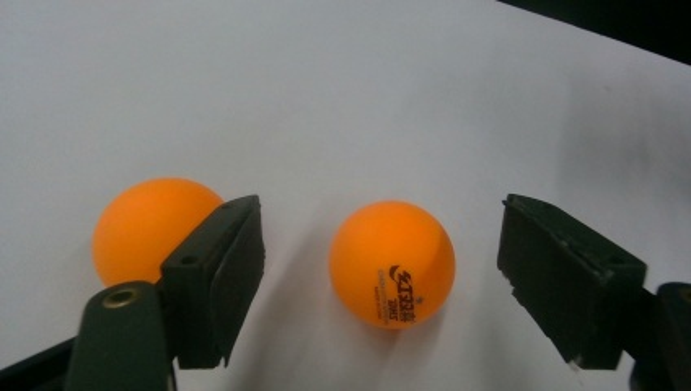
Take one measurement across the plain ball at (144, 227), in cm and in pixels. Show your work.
Actual size: about 3.5 cm
Edges: (101, 280), (184, 180)
Size in the image = sqrt((184 - 101)^2 + (280 - 180)^2) = 130 px
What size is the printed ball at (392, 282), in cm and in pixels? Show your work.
Actual size: about 3.8 cm
Edges: (392, 201), (392, 329)
Size in the image = 329 - 201 = 128 px
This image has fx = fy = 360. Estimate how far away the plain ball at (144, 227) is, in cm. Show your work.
Distance = focal length * actual size / size in the image = 360 * 3.5 / 130 = 9.7 cm
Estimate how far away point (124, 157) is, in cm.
15.3
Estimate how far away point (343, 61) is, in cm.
22.1
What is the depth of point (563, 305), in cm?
7.2
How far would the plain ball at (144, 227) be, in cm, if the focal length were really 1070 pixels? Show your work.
Distance = focal length * actual size / size in the image = 1070 * 3.5 / 130 = 28.8 cm
